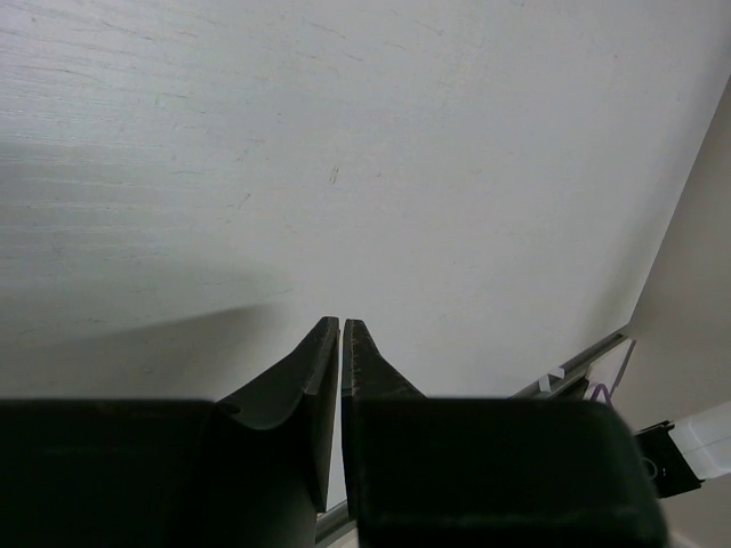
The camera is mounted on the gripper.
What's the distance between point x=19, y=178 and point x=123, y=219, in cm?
2.6 cm

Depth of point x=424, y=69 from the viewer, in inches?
7.4 in

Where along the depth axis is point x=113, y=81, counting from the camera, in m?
0.114 m

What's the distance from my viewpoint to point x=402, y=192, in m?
0.208 m

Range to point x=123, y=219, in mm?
128 mm

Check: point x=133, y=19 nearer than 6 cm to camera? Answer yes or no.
no

